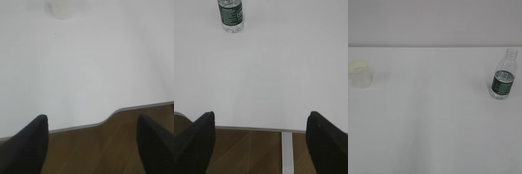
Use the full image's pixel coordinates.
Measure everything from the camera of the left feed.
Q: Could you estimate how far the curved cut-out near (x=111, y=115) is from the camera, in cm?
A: Approximately 38.2 centimetres
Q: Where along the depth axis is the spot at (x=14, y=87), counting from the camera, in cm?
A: Approximately 38.9 centimetres
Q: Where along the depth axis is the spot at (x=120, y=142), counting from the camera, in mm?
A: Approximately 1150 millimetres
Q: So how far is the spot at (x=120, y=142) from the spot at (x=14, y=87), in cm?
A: Approximately 91.5 centimetres
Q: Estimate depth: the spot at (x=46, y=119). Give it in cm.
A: Approximately 11.5 centimetres
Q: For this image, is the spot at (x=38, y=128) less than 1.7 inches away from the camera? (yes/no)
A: No
